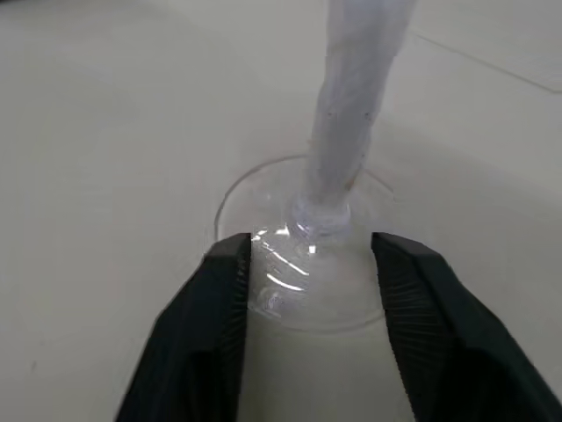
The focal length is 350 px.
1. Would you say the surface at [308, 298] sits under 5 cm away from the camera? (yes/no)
No.
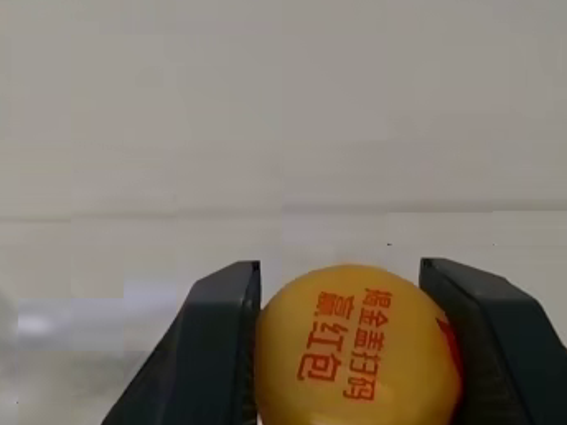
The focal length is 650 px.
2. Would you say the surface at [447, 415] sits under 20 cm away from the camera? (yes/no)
Yes.
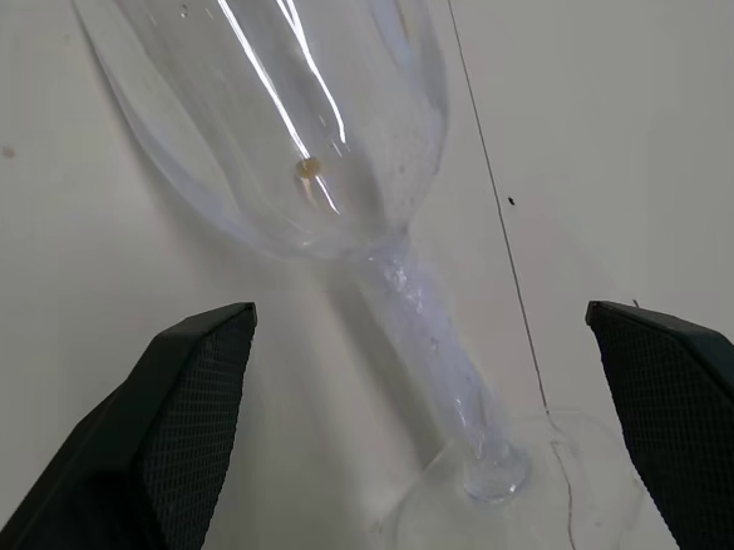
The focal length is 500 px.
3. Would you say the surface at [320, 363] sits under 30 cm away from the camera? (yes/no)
Yes.
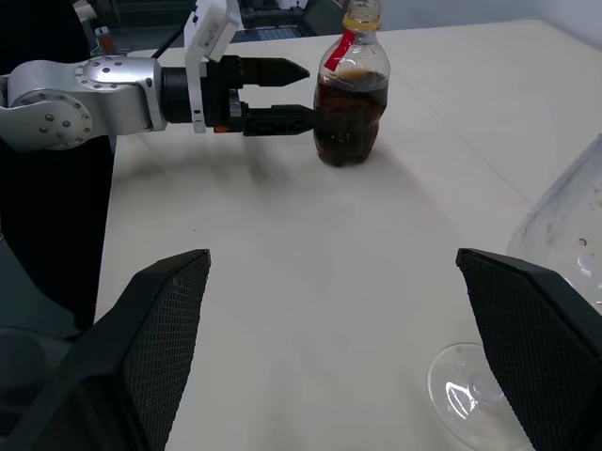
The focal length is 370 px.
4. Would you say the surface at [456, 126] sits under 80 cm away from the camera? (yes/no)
Yes.
